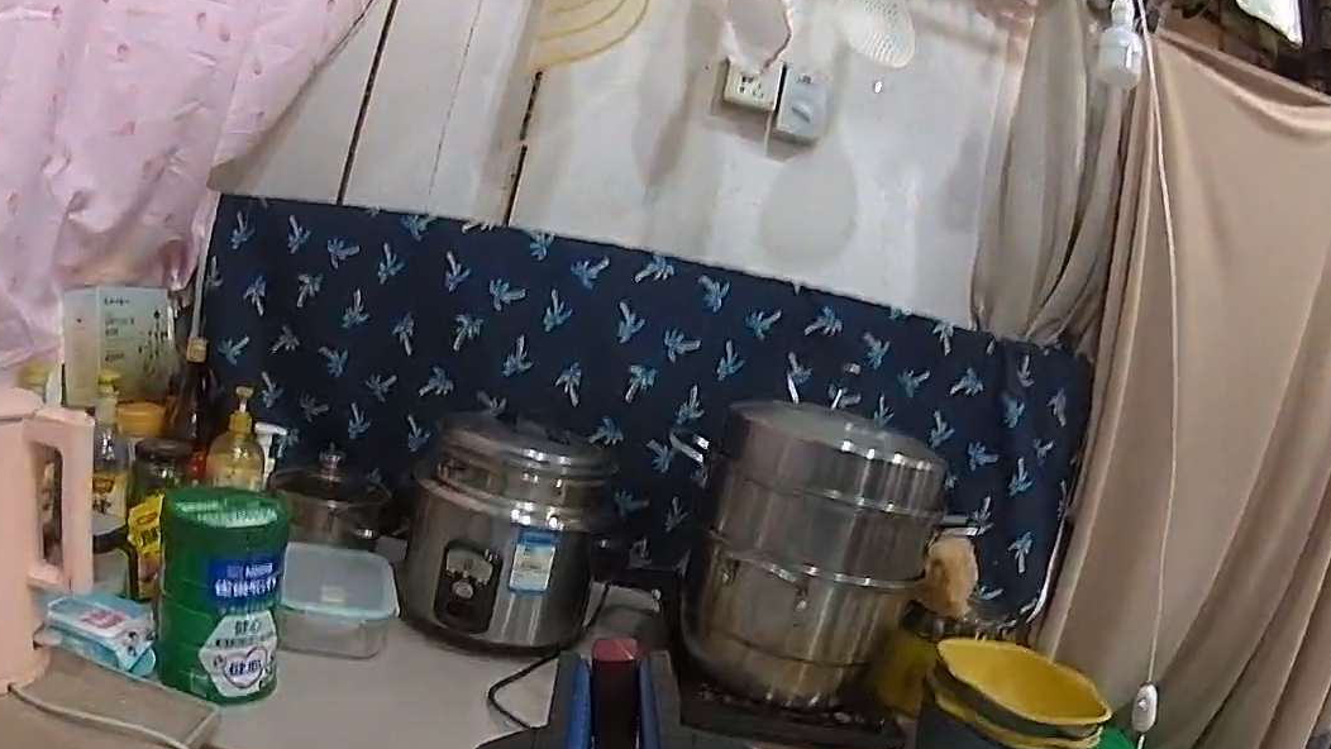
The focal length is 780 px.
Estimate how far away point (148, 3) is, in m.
0.721
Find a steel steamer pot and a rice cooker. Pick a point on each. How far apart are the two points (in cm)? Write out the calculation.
Steel steamer pot: at (809, 548), depth ≈ 80.4 cm
Rice cooker: at (505, 535), depth ≈ 87.8 cm
Gap across the image ≈ 33.0 cm
Depth gap = 87.8 − 80.4 = 7.4 cm
Straight-line distance = √(gap across the image² + depth gap²) = √(33.0² + 7.4²) = 33.8 cm
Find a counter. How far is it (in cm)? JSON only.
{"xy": [385, 725], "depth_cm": 71.2}
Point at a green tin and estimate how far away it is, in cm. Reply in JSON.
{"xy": [223, 592], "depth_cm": 62.4}
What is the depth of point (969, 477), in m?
1.137
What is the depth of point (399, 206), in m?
1.190
